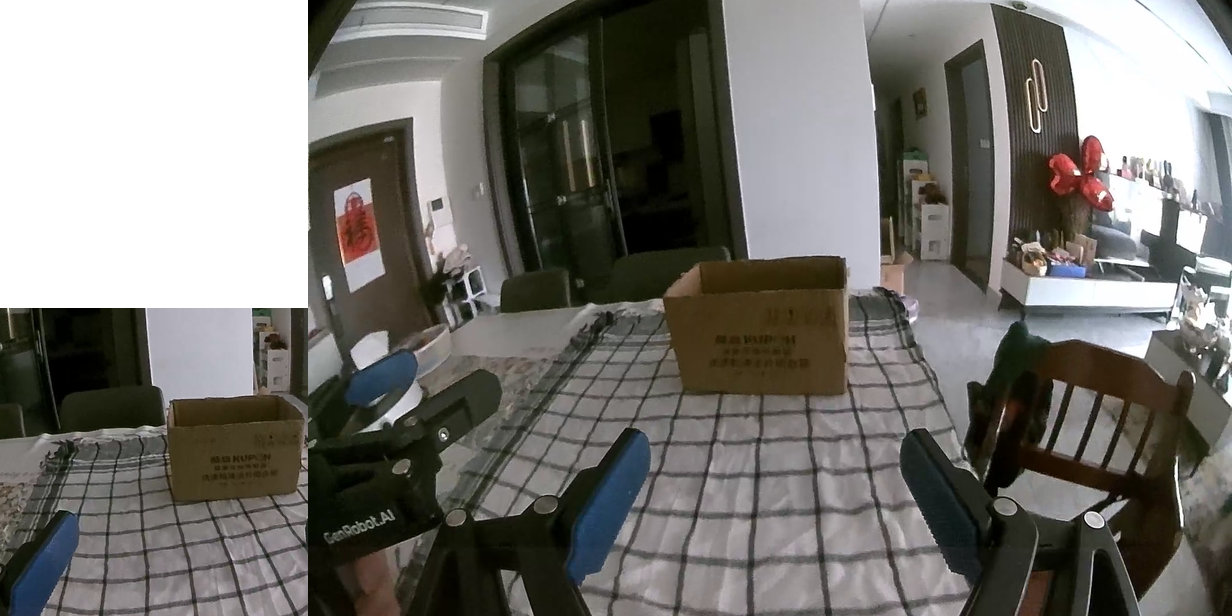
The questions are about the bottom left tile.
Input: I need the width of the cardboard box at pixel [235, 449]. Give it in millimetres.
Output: about 228 mm
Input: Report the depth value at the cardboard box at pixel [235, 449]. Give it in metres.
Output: about 0.44 m
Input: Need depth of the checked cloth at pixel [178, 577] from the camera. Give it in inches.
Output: about 13 in
